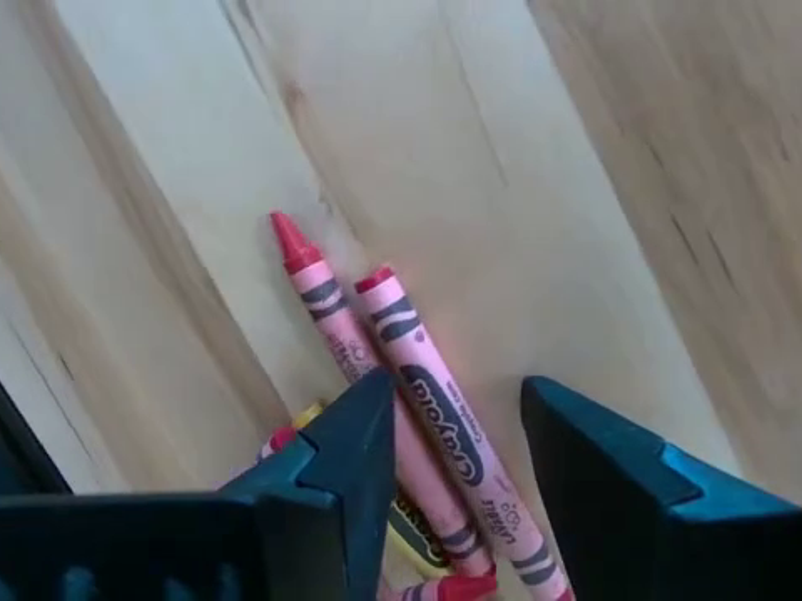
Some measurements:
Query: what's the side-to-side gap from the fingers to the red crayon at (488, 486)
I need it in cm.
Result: 0.1 cm right, approximately.
